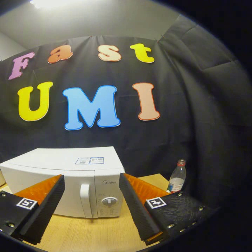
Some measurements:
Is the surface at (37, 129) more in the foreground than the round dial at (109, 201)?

Nope.

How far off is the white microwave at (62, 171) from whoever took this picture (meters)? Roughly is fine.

0.22

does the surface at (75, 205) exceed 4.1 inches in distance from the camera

Yep.

